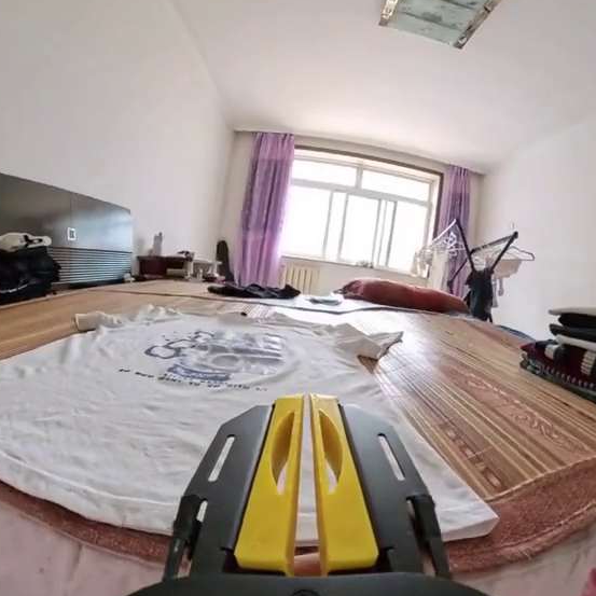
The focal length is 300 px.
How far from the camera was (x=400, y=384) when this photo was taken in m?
0.465

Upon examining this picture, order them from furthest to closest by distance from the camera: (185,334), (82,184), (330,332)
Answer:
(82,184)
(330,332)
(185,334)

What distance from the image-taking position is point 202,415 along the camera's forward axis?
307 mm

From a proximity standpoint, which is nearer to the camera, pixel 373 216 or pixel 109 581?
pixel 109 581

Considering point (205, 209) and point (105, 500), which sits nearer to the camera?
point (105, 500)

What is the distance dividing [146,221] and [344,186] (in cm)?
328.8

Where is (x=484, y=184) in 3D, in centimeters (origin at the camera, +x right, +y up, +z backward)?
(296.8, 198.5, -429.1)

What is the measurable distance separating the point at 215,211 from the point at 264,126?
1.604m

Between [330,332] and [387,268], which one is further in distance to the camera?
[387,268]

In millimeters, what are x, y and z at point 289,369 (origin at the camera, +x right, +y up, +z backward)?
(-15, -118, -499)

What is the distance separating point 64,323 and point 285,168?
4663 millimetres

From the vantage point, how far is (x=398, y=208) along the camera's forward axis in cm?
491.1

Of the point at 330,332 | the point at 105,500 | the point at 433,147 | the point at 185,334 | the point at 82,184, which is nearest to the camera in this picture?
the point at 105,500

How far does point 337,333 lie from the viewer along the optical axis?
2.708ft

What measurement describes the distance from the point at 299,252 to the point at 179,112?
276.4cm

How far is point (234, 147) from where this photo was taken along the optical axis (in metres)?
4.821

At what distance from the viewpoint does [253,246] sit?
188.10 inches

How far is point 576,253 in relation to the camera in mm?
2334

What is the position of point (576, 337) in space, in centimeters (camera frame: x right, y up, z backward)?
(56.5, -4.9, -45.4)

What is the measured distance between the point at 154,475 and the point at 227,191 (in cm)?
514.3

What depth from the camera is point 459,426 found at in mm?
304

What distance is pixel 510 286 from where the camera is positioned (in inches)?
134.37

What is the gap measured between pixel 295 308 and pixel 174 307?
48.4 centimetres
